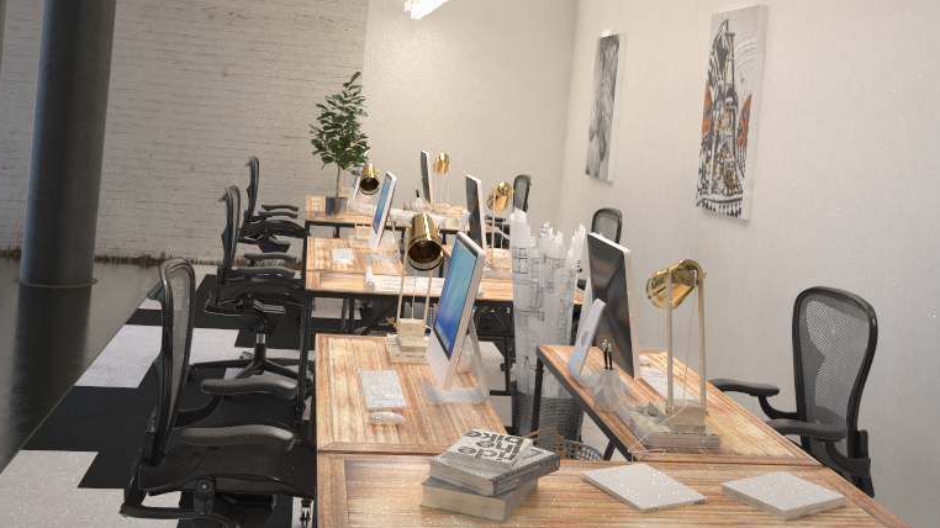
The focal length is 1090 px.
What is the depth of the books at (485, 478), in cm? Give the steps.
Edge pixels: (430, 475), (559, 468)
True size: about 30.0 cm
Apparent size = sqrt((559 - 430)^2 + (475 - 468)^2) = 129 px
Depth = focal length * true size / apparent size = 1090 * 30.0 / 129 = 253.5 cm
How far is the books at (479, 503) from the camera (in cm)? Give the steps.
Edge pixels: (422, 484), (537, 486)
True size: about 26.7 cm
Apparent size = sqrt((537 - 422)^2 + (486 - 484)^2) = 115 px
Depth = focal length * true size / apparent size = 1090 * 26.7 / 115 = 253.1 cm
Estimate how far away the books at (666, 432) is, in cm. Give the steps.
Edge pixels: (616, 412), (718, 446)
True size: about 31.8 cm
Apparent size = sqrt((718 - 616)^2 + (446 - 412)^2) = 108 px
Depth = focal length * true size / apparent size = 1090 * 31.8 / 108 = 320.9 cm
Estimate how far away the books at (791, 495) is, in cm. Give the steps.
Edge pixels: (721, 488), (845, 502)
True size: about 30.8 cm
Apparent size = sqrt((845 - 721)^2 + (502 - 488)^2) = 125 px
Depth = focal length * true size / apparent size = 1090 * 30.8 / 125 = 268.6 cm
